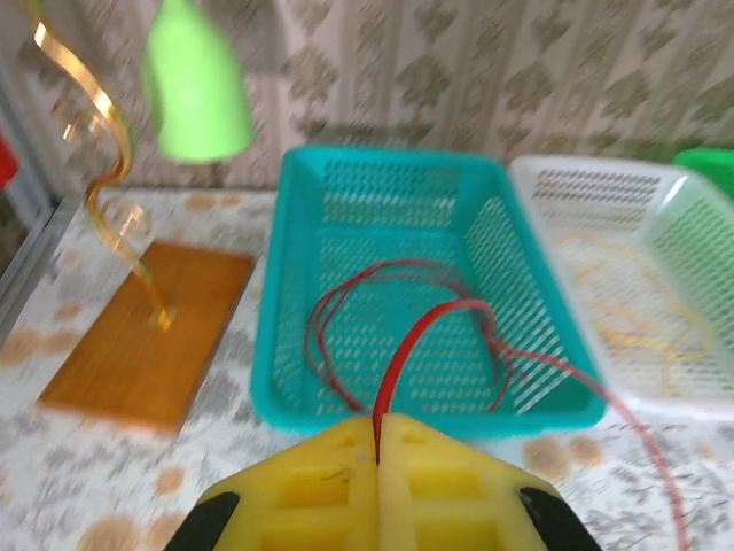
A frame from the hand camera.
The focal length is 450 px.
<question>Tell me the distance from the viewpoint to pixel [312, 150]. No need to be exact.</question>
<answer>about 52 centimetres</answer>
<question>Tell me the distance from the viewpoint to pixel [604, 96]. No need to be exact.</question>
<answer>about 59 centimetres</answer>
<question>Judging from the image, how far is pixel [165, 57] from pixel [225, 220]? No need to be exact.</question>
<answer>about 27 centimetres</answer>
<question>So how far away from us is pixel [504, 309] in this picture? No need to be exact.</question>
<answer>about 46 centimetres</answer>
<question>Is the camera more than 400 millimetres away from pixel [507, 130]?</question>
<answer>yes</answer>
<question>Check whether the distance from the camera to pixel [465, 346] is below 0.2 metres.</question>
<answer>no</answer>
